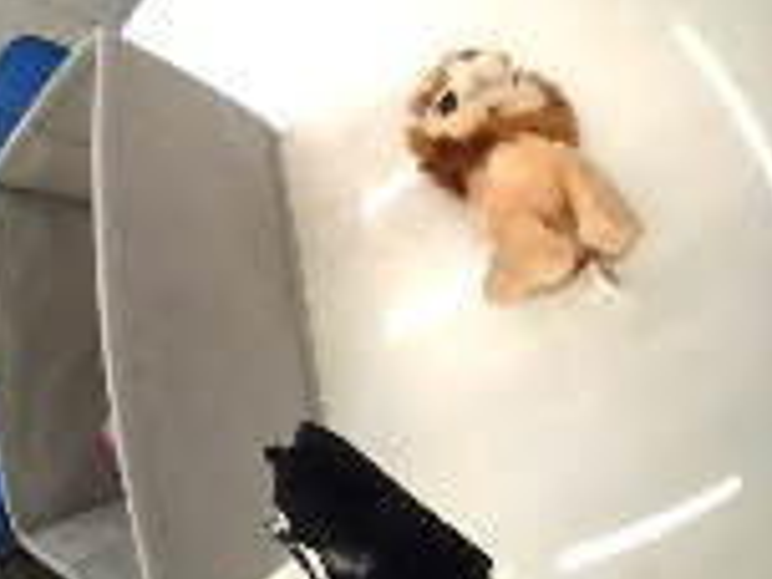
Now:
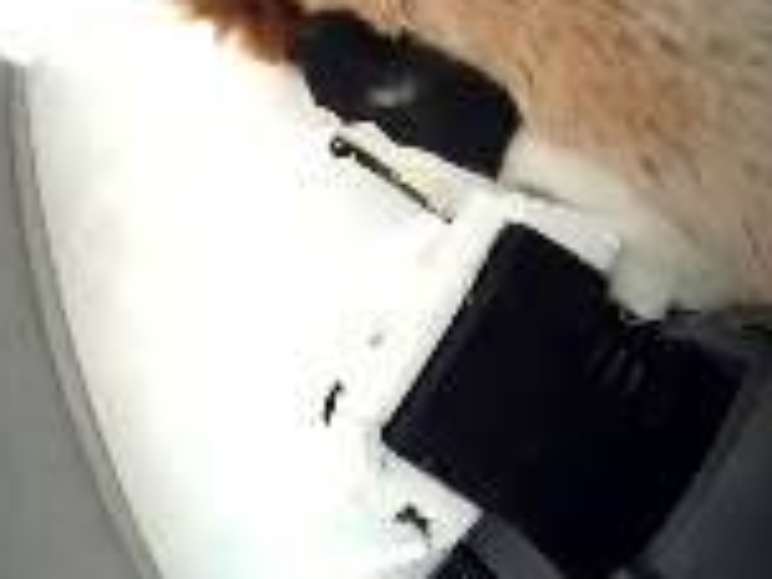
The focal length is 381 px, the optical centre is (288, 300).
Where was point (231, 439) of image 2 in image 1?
[401, 337]
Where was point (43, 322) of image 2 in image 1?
[292, 277]
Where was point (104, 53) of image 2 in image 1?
[347, 144]
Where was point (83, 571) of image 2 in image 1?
[296, 416]
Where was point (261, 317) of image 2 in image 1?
[427, 280]
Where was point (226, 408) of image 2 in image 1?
[401, 322]
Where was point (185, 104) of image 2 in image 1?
[400, 186]
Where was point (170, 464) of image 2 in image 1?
[358, 356]
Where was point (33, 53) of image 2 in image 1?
[288, 124]
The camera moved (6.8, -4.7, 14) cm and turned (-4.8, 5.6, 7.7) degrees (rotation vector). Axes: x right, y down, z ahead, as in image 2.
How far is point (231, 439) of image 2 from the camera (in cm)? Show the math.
Same point in image 1: (401, 337)
Lens distortion: small
Without the rotation = (401, 337) rotated by (4.8, -5.6, -7.7) degrees = (363, 292)
Disparity in y = 292 - 439 = -147 px
Pixels from centre = 292 - 300 = -8 px
Depth = (focal length * move down - pixels from centre * move ahead) / disparity = (381 * (-4.7) - (-8) * 14) / (-147) = (-1790.7 - (-112)) / (-147) = -1678.7 / (-147) = 11.4 cm
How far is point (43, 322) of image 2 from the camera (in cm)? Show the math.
Same point in image 1: (292, 277)
Lens distortion: too large to triangulate
Depth by eye ~ 13.4 cm
